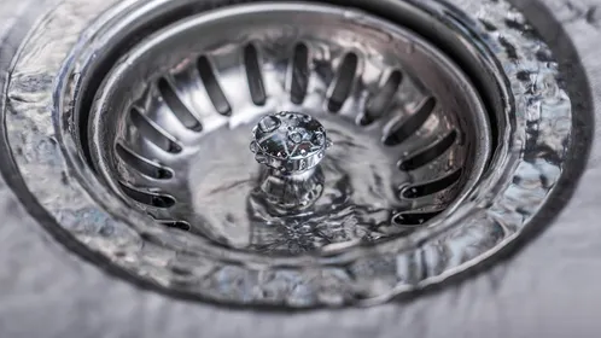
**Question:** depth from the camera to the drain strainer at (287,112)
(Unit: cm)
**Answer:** About 28.8 centimetres from the camera.

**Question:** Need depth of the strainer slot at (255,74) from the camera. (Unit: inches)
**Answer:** Somewhere near 12.2 inches.

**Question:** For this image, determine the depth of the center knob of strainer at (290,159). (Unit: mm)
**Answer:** 279 millimetres or so.

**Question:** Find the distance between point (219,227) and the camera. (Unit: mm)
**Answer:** That's 280 millimetres.

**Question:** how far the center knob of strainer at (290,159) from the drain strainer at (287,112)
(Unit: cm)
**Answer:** The distance is about 1.3 centimetres.

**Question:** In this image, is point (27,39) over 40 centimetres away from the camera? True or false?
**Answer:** False

